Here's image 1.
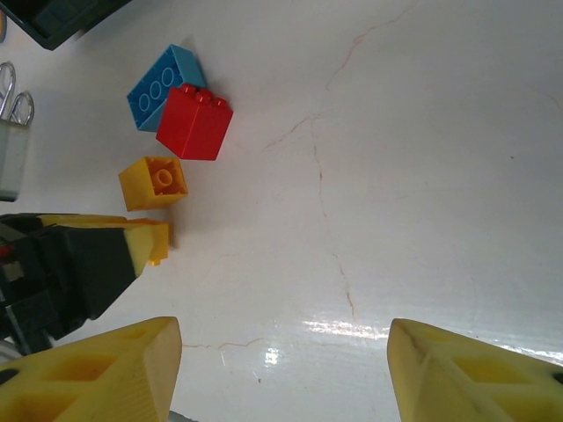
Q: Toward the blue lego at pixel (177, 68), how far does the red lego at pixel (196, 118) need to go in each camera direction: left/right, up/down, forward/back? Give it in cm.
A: left 1.9, up 4.2 and forward 2.3
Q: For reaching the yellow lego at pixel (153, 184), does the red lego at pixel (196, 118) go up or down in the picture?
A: down
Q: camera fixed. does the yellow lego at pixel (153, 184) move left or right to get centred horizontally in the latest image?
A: right
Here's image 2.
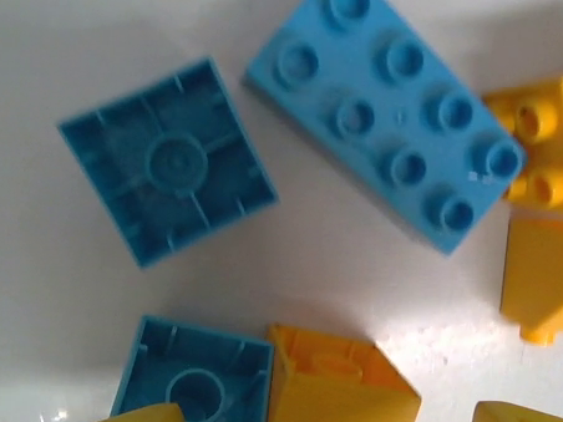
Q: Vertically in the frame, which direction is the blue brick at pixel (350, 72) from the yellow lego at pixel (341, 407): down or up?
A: up
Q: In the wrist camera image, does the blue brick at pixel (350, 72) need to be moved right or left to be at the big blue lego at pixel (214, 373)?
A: left
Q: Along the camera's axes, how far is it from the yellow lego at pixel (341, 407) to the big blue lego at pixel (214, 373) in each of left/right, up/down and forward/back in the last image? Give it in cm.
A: left 2.9, up 0.5 and forward 0.9
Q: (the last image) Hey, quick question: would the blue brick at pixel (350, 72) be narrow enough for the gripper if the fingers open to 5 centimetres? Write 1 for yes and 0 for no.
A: 1
